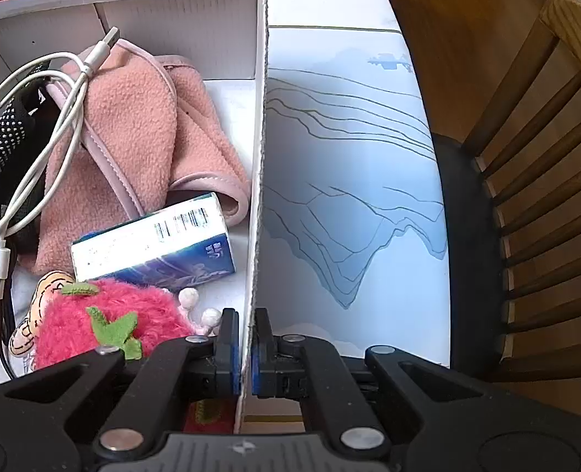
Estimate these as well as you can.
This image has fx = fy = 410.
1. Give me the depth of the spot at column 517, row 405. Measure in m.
0.064 m.
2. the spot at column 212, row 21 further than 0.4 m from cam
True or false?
False.
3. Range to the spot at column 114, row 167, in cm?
18.3 cm.
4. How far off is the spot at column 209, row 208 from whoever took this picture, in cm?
16.6 cm.
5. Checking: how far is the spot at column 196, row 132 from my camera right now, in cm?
21.3 cm.
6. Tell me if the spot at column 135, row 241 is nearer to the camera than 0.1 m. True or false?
False.
